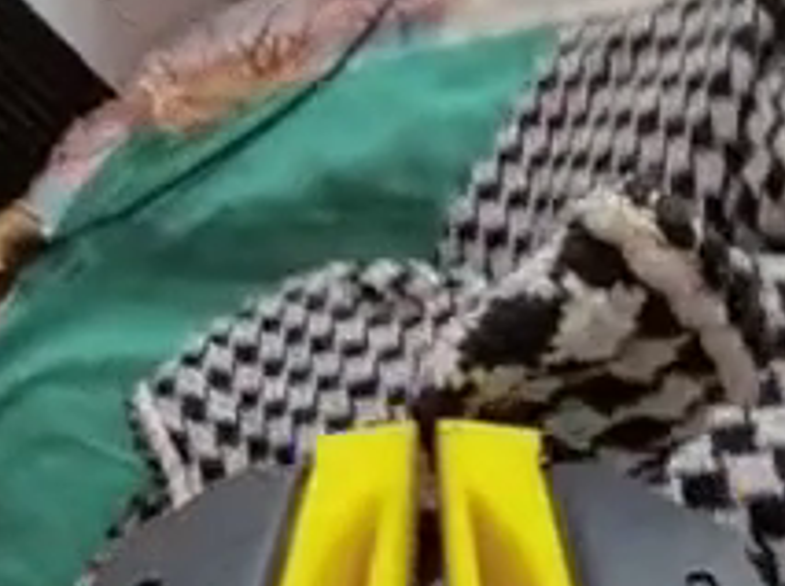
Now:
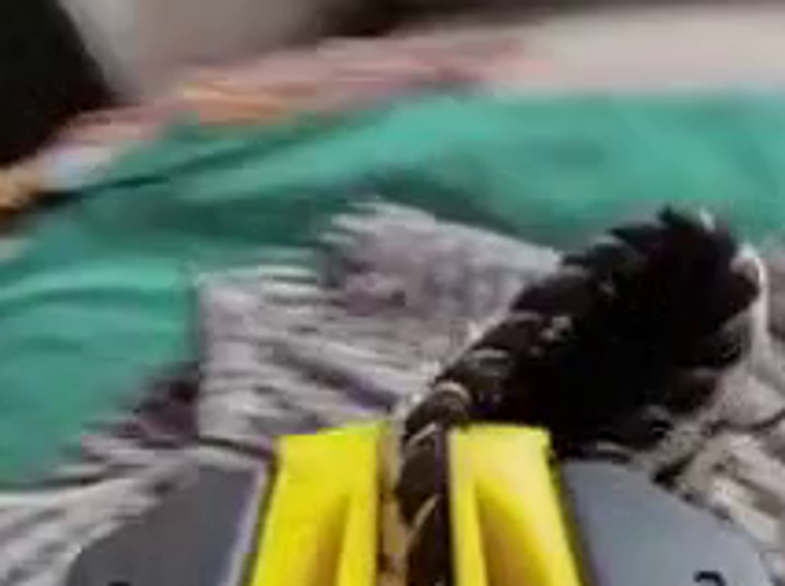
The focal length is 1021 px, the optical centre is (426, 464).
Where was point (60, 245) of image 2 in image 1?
[53, 305]
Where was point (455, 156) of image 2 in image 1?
[403, 146]
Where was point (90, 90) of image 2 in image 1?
[79, 85]
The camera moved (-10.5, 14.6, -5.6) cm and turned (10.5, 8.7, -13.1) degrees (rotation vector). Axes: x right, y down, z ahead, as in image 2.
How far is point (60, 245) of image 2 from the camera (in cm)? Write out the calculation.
In image 1: (53, 305)
Lens distortion: too large to triangulate
Depth by eye ≈ 107.9 cm
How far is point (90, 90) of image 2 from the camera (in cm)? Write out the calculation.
In image 1: (79, 85)
Lens distortion: too large to triangulate
Depth by eye ≈ 156.8 cm
